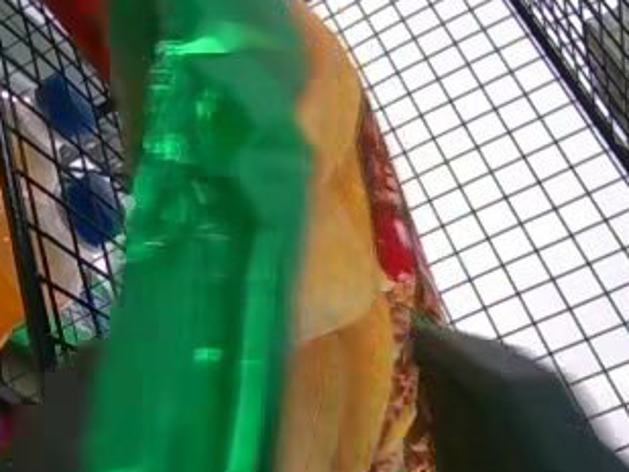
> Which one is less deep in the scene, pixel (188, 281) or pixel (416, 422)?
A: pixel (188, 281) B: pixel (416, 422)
A: pixel (188, 281)
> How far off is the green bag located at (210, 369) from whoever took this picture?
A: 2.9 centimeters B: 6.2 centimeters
B: 6.2 centimeters
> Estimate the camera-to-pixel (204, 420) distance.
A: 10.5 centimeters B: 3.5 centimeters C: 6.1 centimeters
C: 6.1 centimeters
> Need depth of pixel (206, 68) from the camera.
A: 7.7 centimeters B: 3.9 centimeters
A: 7.7 centimeters
